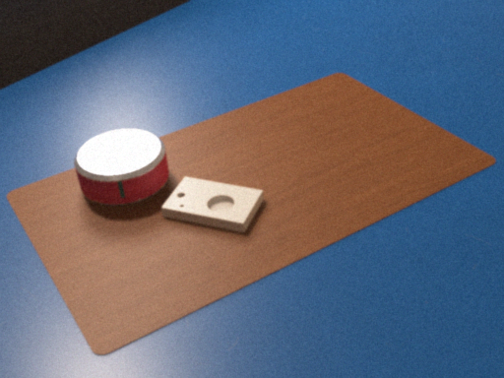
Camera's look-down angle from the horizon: 36°
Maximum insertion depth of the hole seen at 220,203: 6 millimeters
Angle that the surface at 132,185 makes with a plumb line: 0°
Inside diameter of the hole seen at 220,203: 25 millimeters
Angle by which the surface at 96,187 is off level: 90°
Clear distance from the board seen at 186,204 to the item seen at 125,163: 17 millimeters
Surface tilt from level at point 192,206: 0°
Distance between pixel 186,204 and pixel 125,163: 68 millimeters
